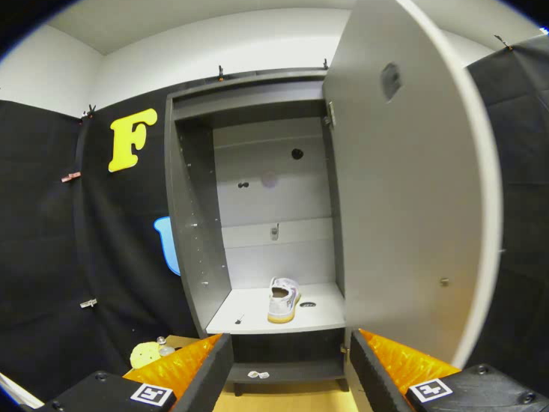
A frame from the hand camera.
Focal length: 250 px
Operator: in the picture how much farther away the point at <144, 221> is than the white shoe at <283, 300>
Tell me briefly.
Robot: 39.7cm behind.
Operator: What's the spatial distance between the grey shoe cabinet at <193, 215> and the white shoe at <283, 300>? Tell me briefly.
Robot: About 31.5cm, straight-line.
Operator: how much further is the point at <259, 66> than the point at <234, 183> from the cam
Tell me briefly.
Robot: 22.5cm.
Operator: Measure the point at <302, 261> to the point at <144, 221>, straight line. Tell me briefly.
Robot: About 66.5cm, straight-line.
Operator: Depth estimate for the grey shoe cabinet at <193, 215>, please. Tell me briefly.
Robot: It's roughly 57.6cm from the lens.
